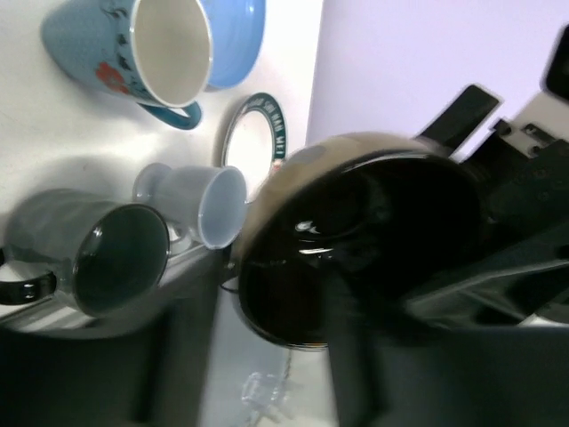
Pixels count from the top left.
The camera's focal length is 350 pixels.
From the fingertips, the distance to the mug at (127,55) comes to 16cm.
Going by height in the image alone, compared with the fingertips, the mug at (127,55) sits higher.
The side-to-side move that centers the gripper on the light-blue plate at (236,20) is 6cm left.
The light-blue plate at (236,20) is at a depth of 45cm.
